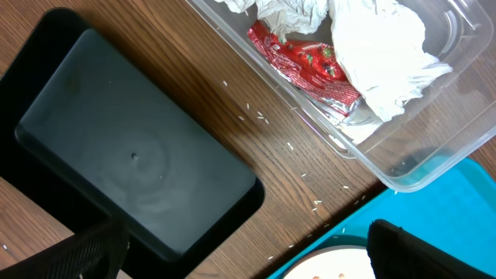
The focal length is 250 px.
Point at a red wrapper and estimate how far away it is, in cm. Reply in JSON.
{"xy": [302, 60], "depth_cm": 23.2}
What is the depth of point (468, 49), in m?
0.249
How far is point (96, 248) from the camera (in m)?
0.077
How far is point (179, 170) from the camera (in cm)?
29.3
